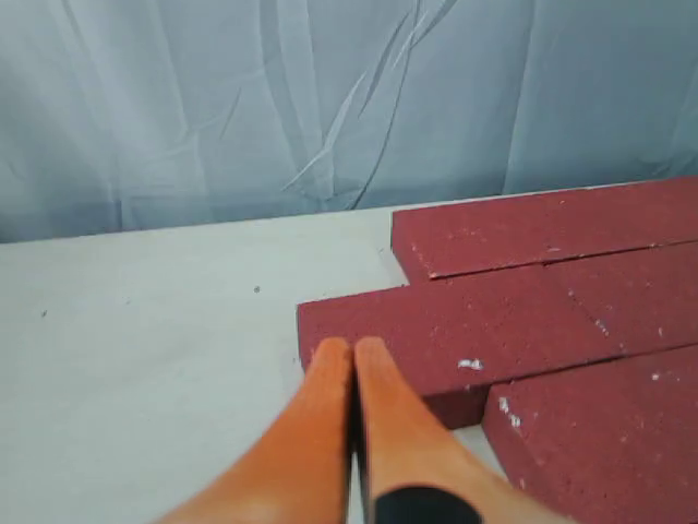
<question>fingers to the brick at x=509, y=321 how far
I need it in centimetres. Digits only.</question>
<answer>35.1</answer>
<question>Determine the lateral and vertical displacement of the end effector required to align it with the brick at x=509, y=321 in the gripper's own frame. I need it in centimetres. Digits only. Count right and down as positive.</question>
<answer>13.1, 14.9</answer>
